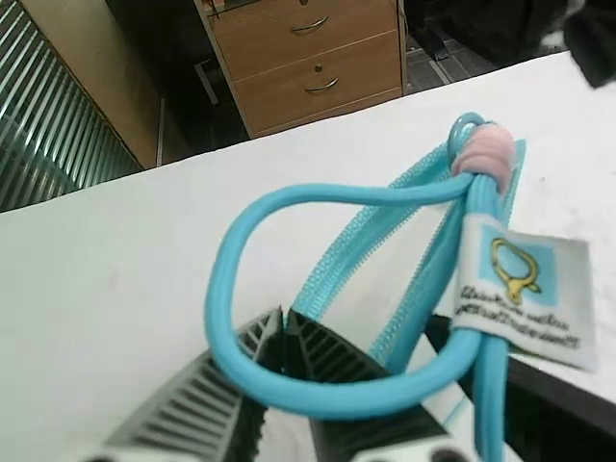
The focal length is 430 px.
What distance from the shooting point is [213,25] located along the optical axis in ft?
4.684

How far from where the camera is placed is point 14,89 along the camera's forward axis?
1022 mm

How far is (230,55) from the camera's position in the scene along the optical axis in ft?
4.965

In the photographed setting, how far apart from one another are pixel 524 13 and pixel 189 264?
218.9cm

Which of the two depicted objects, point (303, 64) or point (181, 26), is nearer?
point (303, 64)

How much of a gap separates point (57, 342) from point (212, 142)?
197.6cm

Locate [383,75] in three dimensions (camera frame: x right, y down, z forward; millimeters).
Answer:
(291, -604, 1680)

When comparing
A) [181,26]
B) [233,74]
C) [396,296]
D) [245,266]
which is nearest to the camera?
[396,296]

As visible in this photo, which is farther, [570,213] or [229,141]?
[229,141]

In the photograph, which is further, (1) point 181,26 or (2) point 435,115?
(1) point 181,26

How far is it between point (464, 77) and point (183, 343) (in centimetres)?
221.6

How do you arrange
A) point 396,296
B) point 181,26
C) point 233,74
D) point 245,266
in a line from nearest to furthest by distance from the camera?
point 396,296 < point 245,266 < point 233,74 < point 181,26

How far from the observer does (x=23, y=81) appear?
106.3 centimetres

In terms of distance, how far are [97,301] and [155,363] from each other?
0.132m

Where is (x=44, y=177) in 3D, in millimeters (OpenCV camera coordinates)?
(-637, -132, 1056)

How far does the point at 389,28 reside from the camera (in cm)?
154.0

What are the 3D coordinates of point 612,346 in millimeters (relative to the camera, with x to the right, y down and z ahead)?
(243, 92, 347)

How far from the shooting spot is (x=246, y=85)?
1614 millimetres

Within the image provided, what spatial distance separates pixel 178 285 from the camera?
51.0 centimetres

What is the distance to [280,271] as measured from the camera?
1.592 feet

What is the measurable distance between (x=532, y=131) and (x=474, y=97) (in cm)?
10.1

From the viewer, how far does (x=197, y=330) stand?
0.463m

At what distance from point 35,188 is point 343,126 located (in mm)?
786
